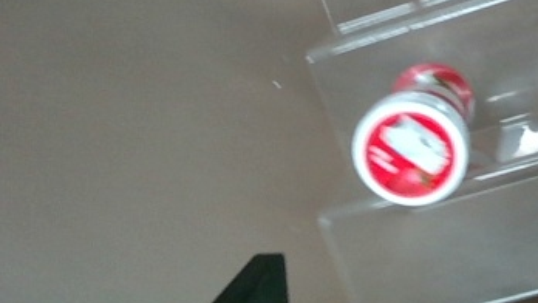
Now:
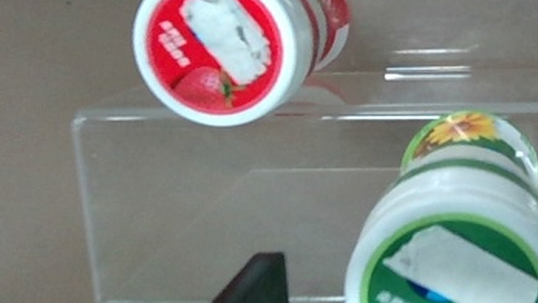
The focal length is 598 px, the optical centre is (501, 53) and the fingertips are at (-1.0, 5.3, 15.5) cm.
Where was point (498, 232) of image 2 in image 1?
out of view
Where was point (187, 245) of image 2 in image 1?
[417, 283]
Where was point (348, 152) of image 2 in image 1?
[505, 194]
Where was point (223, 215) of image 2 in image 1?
[436, 258]
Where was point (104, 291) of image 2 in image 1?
out of view
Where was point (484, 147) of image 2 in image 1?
out of view
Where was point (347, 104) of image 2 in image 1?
[493, 160]
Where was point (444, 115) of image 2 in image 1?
out of view
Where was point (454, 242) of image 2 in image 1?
out of view
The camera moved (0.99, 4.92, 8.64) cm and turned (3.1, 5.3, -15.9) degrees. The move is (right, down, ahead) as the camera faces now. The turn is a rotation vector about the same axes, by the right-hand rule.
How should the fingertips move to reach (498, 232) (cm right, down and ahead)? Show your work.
Same point in image 1: out of view, so can't triangulate
Estimated depth ≈ 14.1 cm
Right of the camera = (x - centre x) × depth / focal length = (498 - 501) × 14.1 / 598 = -0.1 cm
Down from the camera = (y - centre y) × depth / focal length = (232 - 53) × 14.1 / 598 = 4.2 cm
From the fingertips = (right, down, depth) - fingertips = (-0.1, 4.2, 14.1) - (-1.0, 5.3, 15.5) = (0.9, -1.1, -1.4) cm
Would the fingertips close on that exact spot? maybe
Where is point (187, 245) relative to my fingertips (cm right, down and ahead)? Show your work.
Same point in image 1: (417, 283)
Lens distortion: small
Corrected for the turn = (417, 283) rotated by (-3.1, -5.3, 15.9) degrees = (290, 285)
Parallax in x = 290 - 187 = 103 px
Pixels from centre = 290 - 501 = -211 px
Depth = (focal length × move right - pixels from centre × move ahead) / parallax = (598 × 0.99 - (-211) × 8.64) / 103 = (592.02 - (-1823.04)) / 103 = 2415.06 / 103 = 23.4 cm
Right of the camera = (x - centre x) × depth / focal length = (187 - 501) × 23.4 / 598 = -12.3 cm
Down from the camera = (y - centre y) × depth / focal length = (245 - 53) × 23.4 / 598 = 7.5 cm
From the fingertips = (right, down, depth) - fingertips = (-12.3, 7.5, 23.4) - (-1.0, 5.3, 15.5) = (-11.3, 2.2, 7.9) cm
Would the fingertips close on that exact spot? no
